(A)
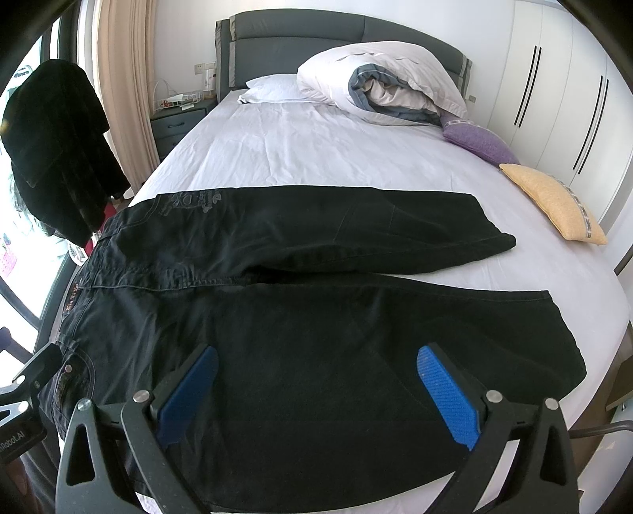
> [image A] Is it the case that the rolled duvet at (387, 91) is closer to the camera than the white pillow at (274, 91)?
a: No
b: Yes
b
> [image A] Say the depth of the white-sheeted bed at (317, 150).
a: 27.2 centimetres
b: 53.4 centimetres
b
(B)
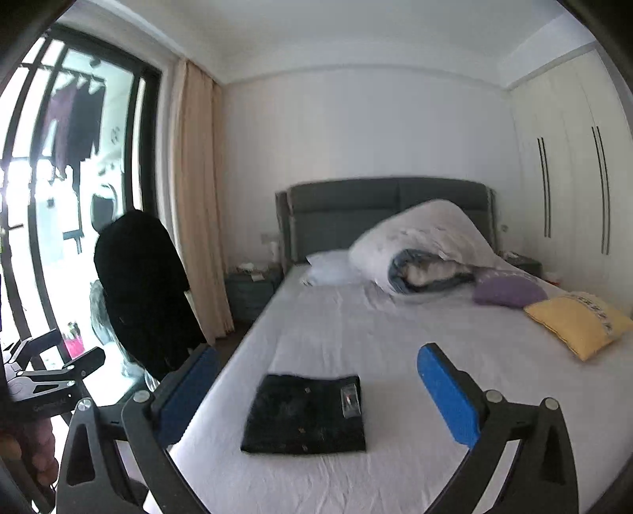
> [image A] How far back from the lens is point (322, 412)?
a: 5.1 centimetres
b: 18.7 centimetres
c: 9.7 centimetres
b
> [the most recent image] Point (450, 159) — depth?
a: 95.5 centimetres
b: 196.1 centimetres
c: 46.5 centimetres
b
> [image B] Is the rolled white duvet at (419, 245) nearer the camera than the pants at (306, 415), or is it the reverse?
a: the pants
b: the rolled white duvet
a
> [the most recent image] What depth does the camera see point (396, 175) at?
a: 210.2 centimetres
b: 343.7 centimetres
a
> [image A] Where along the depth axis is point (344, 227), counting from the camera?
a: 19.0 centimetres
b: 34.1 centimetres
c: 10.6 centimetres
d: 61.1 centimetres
b
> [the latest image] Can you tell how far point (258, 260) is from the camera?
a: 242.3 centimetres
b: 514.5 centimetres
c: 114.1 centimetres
a
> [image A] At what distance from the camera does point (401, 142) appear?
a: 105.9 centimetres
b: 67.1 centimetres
b
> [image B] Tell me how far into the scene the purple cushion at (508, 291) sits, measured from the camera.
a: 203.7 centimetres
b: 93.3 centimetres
b
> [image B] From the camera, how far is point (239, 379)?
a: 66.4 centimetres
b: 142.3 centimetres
a
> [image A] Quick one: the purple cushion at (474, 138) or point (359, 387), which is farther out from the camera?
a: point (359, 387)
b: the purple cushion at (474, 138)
b
